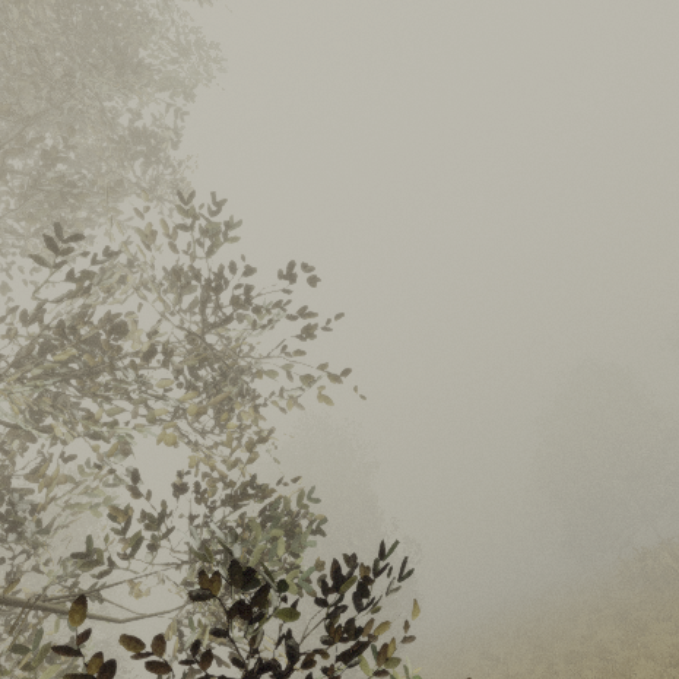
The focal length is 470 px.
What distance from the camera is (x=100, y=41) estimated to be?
327 inches

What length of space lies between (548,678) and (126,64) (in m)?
17.8

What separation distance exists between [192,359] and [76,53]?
576 centimetres

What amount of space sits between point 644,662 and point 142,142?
52.0ft

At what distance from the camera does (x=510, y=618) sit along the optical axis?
2959cm

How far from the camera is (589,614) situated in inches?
803

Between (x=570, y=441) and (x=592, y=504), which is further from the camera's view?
(x=570, y=441)

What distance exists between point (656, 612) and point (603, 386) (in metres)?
31.4

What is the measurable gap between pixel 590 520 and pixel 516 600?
32.5 ft

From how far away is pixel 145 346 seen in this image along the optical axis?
437 centimetres

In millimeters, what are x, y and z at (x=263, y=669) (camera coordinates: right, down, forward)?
(-452, 2053, 2997)

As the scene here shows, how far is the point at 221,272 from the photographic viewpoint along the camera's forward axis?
16.7 ft

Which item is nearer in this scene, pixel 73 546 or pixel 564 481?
pixel 73 546

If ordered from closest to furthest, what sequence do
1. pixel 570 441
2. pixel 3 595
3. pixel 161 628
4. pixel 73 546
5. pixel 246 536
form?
pixel 3 595 < pixel 246 536 < pixel 73 546 < pixel 570 441 < pixel 161 628

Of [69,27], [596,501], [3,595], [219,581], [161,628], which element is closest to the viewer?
[219,581]

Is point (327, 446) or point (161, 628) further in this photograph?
point (161, 628)

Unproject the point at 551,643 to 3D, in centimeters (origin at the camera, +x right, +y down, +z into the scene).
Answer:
(786, 1118, 1661)

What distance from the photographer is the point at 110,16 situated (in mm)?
7683

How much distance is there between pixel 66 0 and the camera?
7.34 meters
